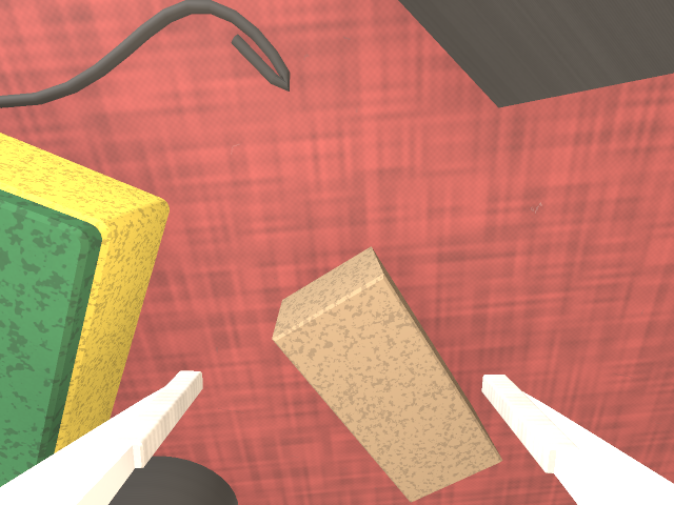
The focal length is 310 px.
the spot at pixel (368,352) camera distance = 0.092 metres
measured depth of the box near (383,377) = 0.096 metres
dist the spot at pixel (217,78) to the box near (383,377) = 0.101 metres
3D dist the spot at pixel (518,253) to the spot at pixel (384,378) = 0.065 metres
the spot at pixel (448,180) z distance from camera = 0.102 metres
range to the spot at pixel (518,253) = 0.111 metres
